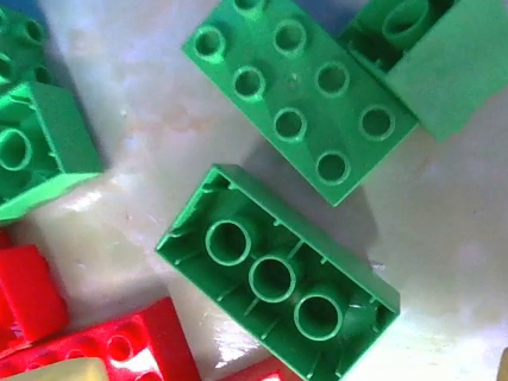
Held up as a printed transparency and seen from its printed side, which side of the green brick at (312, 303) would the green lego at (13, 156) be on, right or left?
left
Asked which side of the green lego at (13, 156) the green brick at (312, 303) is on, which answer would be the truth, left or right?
right
